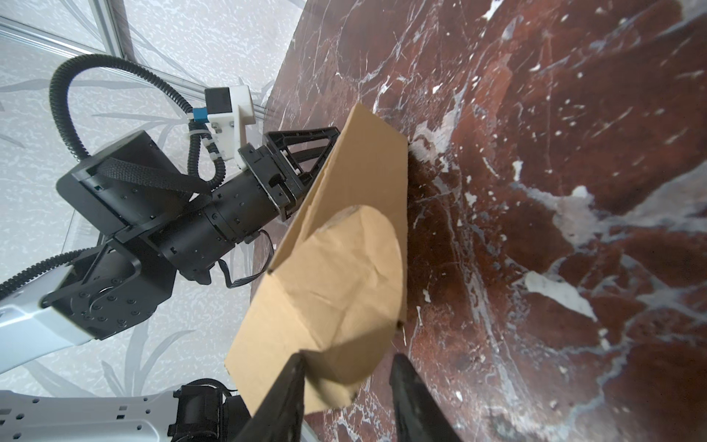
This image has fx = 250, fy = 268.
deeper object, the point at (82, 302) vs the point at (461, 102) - The point at (82, 302).
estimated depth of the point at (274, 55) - 27.2 in.
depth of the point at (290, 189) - 9.2 in.
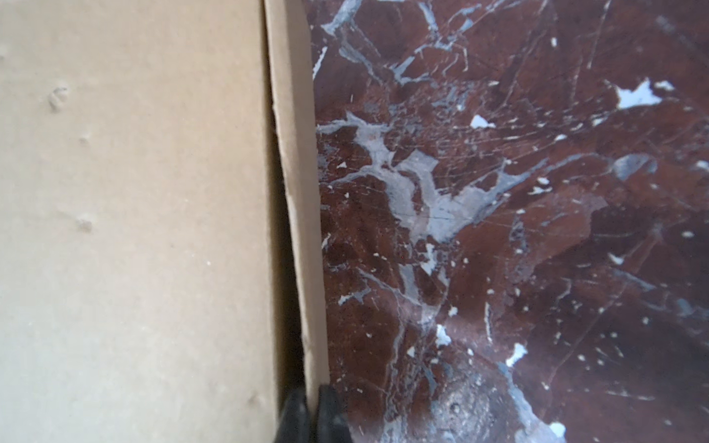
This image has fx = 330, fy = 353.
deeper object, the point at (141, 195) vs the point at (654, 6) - The point at (654, 6).
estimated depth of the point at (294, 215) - 3.2 in.
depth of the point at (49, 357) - 3.5 in.
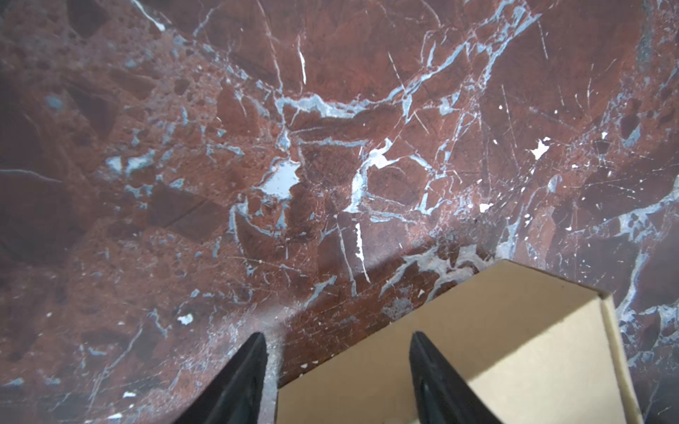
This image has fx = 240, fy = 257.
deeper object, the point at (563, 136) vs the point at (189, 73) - The point at (563, 136).
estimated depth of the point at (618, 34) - 6.0 in.
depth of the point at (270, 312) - 4.9 in.
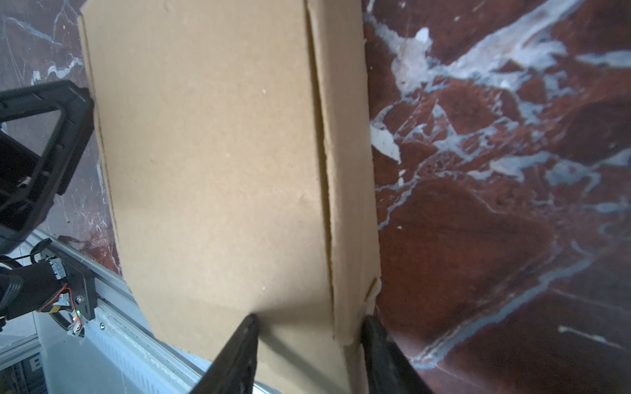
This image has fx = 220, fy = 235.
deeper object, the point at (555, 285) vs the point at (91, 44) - The point at (91, 44).
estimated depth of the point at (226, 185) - 3.5 in.
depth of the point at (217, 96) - 3.3 in.
